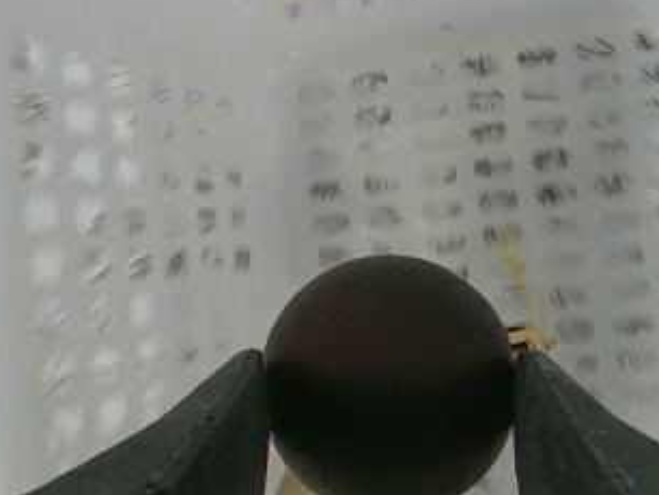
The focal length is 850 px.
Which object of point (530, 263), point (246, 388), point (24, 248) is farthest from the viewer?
point (530, 263)

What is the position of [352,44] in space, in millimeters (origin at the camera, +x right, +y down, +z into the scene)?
(7, -60, 249)

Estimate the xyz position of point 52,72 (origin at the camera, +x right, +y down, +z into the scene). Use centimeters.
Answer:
(-5.4, -3.4, 17.1)

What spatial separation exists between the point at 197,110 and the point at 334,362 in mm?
113

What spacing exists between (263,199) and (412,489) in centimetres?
12.9

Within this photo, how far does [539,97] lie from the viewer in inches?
9.30

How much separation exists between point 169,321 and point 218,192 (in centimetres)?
5.7

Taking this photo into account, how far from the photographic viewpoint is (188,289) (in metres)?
0.231

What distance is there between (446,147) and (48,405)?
0.132 metres

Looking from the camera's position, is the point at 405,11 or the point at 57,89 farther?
the point at 405,11

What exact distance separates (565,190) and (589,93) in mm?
28

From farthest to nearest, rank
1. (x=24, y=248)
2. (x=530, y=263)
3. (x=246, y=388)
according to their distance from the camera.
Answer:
(x=530, y=263)
(x=24, y=248)
(x=246, y=388)

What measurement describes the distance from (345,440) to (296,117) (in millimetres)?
134

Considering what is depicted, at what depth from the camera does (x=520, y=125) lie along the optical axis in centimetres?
23.7

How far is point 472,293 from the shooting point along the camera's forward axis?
145 mm

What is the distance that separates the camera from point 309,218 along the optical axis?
249 mm

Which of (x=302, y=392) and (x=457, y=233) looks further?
(x=457, y=233)

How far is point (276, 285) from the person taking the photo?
251 millimetres

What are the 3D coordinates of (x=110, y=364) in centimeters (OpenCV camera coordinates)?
(-4.5, 2.4, 17.7)

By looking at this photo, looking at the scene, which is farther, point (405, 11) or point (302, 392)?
point (405, 11)

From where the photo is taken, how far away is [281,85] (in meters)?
0.253

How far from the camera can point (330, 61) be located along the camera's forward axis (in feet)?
0.821

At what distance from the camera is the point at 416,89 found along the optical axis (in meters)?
0.244
